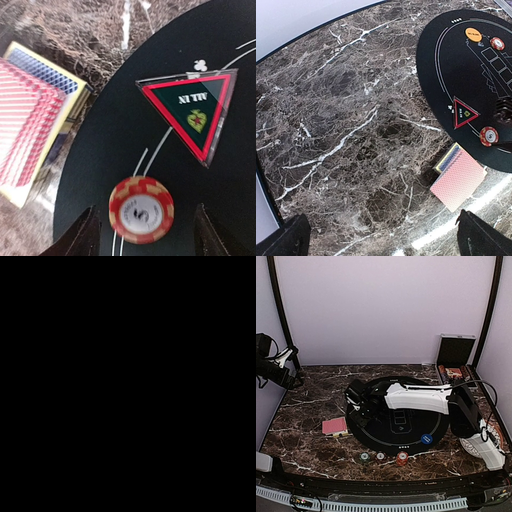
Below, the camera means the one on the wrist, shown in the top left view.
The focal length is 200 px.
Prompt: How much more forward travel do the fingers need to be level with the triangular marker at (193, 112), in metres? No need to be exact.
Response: 0.05 metres

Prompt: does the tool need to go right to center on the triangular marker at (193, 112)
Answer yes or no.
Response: Yes

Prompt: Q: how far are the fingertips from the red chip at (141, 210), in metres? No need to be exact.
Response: 0.02 metres

